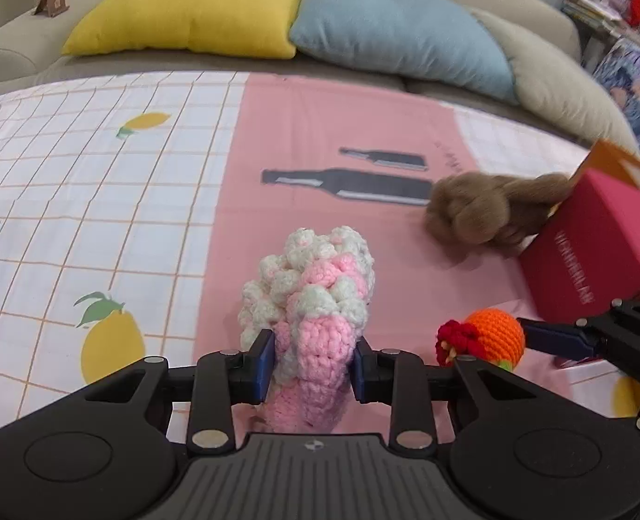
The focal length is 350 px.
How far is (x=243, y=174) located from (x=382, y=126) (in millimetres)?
195

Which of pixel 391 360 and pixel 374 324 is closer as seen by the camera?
pixel 391 360

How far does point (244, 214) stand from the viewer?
28.5 cm

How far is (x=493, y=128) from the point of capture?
46.9 cm

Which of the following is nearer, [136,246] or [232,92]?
[136,246]

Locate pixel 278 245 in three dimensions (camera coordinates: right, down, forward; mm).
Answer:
(-33, -11, 270)

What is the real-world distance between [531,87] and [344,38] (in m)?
0.364

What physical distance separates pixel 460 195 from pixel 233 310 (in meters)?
0.189

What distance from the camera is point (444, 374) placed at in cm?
9.2

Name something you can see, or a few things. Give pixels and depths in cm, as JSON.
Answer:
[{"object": "patterned cloth", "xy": [79, 187], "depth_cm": 27.4}]

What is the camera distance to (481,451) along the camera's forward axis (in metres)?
0.054

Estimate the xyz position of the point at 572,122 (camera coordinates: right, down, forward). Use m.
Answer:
(0.520, -0.279, 0.533)

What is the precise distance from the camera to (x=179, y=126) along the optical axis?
34.8cm

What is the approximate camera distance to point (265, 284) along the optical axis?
153 mm

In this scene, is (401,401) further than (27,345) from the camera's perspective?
No

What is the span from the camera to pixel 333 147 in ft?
1.187

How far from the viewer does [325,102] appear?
0.422 m

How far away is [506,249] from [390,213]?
0.126 metres
